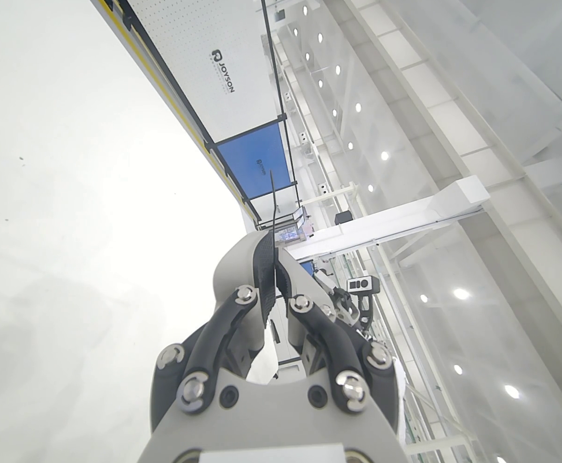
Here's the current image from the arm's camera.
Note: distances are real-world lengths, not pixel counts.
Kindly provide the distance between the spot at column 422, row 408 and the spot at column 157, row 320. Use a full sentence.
In the real scene, the spot at column 422, row 408 and the spot at column 157, row 320 are separated by 592 centimeters, point to point.
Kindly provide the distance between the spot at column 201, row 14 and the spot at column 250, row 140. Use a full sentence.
In the real scene, the spot at column 201, row 14 and the spot at column 250, row 140 are separated by 120 centimeters, point to point.
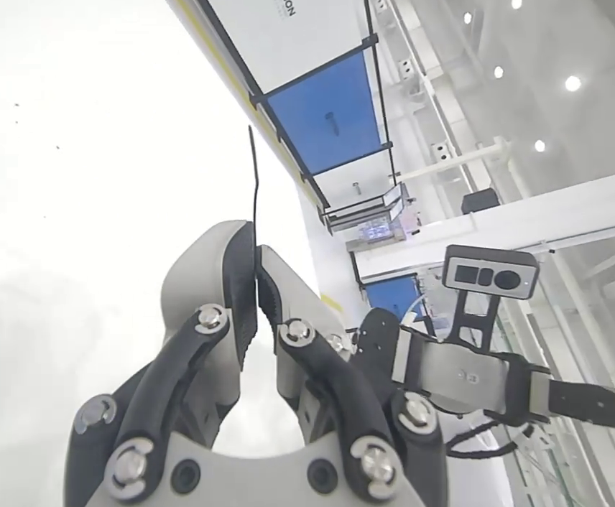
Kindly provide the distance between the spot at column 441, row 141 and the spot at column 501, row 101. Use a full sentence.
In the real scene, the spot at column 441, row 141 and the spot at column 501, row 101 are separated by 83 centimeters, point to point.
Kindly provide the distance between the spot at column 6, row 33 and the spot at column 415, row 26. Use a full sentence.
In the real scene, the spot at column 6, row 33 and the spot at column 415, row 26 are separated by 630 centimeters, point to point.
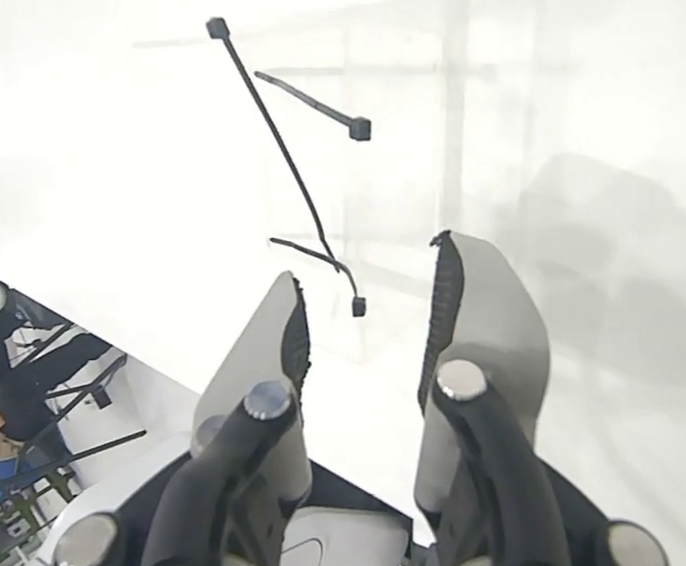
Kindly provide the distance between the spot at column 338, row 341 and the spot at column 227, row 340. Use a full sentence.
In the real scene, the spot at column 338, row 341 and the spot at column 227, row 340 are separated by 9 centimeters, point to point.
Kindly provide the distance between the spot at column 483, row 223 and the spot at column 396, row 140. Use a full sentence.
In the real scene, the spot at column 483, row 223 and the spot at column 396, row 140 are separated by 4 centimeters, point to point.
